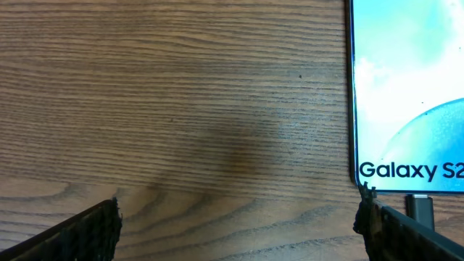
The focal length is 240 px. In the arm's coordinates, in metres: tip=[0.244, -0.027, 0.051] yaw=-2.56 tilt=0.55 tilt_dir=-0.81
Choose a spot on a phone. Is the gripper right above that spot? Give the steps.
Phone: pixel (404, 32)
Spot straight below the gripper: (240, 189)
Offset right in the image ≈ 0.101 m
Offset up in the image ≈ 0.099 m
Image right, in the arm's axes = (cos(yaw), sin(yaw)) = (cos(-2.56), sin(-2.56)) = (-0.836, -0.549)
Image up, in the arm's axes = (-sin(yaw), cos(yaw)) = (0.549, -0.836)
Move = offset right · image right + offset up · image up = 0.101 · (-0.836, -0.549) + 0.099 · (0.549, -0.836) = (-0.030, -0.138) m
Target = tip + move = (0.244, -0.027) + (-0.030, -0.138) = (0.214, -0.165) m
Length of the move = √((-0.030)² + (-0.138)²) = 0.141 m
Lined up (within 0.02 m)? 0.141 ≥ 0.02, so no
